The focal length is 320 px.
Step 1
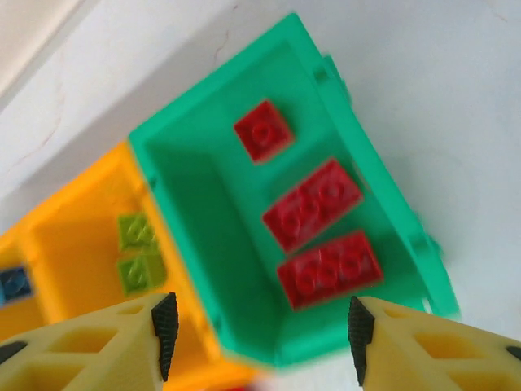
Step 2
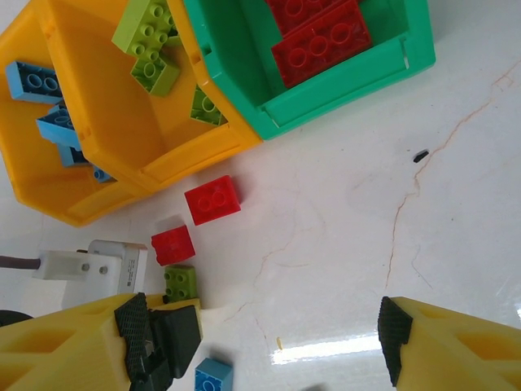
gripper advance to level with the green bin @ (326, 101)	14.9cm
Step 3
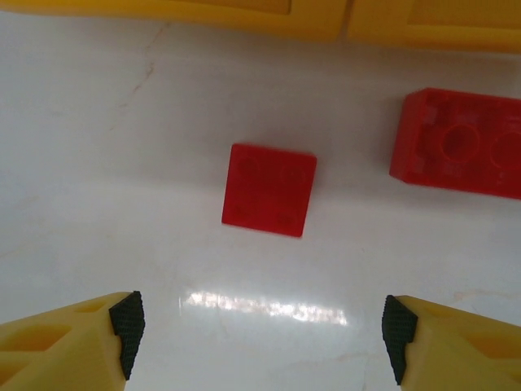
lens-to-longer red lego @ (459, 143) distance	10.6cm
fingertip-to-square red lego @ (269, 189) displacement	0.2cm right, 2.1cm up and 3.8cm forward
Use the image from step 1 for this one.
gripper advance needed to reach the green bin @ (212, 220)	11.4cm
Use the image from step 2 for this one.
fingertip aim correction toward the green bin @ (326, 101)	4.2cm right and 3.3cm up
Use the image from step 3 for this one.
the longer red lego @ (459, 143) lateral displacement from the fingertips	6.5cm right
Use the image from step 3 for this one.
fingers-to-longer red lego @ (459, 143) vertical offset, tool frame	4.0cm up
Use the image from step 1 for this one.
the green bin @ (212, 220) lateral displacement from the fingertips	3.4cm left
